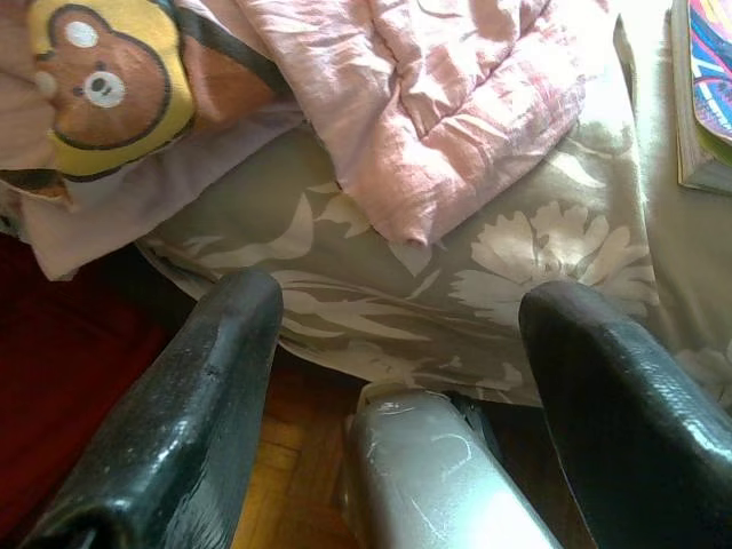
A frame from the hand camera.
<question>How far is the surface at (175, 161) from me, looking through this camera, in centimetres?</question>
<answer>23.2 cm</answer>
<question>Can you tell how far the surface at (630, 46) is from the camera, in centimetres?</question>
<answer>26.0 cm</answer>
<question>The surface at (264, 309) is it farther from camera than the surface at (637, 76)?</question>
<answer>nope</answer>
